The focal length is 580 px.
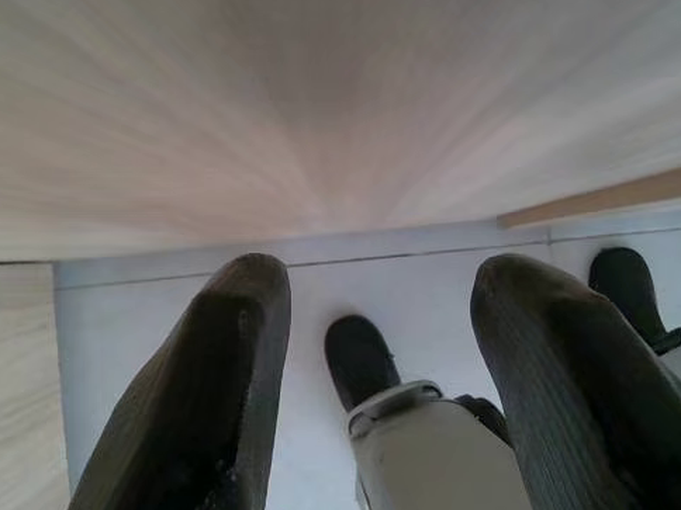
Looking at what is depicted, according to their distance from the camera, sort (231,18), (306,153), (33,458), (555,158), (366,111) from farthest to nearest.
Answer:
(33,458), (555,158), (306,153), (366,111), (231,18)

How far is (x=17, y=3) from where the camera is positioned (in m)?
0.053

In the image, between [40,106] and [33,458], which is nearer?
[40,106]

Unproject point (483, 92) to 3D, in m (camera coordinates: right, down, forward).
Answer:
(0.027, -0.030, 0.105)

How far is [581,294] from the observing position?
0.261ft

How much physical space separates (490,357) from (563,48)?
52 millimetres

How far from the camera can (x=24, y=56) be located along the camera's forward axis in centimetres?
7.0

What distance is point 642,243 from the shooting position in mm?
661

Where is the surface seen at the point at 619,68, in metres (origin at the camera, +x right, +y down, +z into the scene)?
(0.047, -0.032, 0.095)

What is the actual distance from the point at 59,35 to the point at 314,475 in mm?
670

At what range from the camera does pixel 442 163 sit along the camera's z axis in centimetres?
18.3

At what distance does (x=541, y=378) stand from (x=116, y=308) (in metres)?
0.658

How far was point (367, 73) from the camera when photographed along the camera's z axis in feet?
0.300

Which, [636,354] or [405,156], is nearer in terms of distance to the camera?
[636,354]

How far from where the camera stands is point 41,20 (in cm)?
6.0

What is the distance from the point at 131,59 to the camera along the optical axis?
0.245 feet

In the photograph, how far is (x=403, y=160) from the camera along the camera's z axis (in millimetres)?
170

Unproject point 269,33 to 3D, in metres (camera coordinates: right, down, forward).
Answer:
(-0.009, -0.029, 0.072)

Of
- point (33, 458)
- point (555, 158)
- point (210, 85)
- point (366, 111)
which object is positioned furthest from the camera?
point (33, 458)

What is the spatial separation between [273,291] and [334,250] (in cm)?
57.0

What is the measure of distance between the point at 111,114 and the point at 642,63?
90 millimetres

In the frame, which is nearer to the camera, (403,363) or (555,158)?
(555,158)

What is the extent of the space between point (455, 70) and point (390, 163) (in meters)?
0.082
